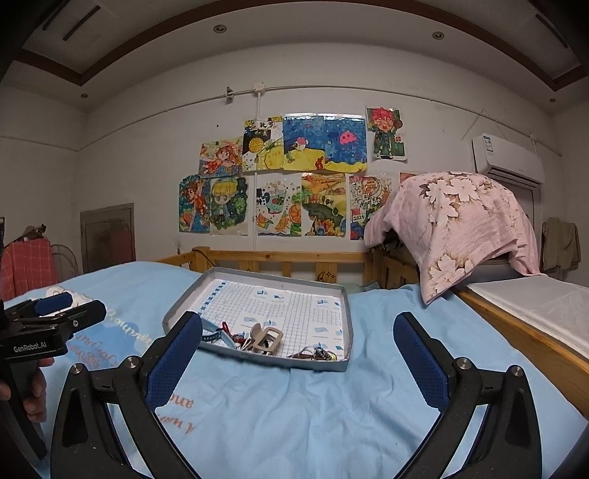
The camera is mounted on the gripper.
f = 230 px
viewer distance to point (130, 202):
1.43 m.
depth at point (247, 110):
1.29 m.
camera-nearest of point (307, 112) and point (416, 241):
Point (416, 241).
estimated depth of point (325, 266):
1.26 m.
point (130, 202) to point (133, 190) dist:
0.09 m.
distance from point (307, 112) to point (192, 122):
0.80 m.
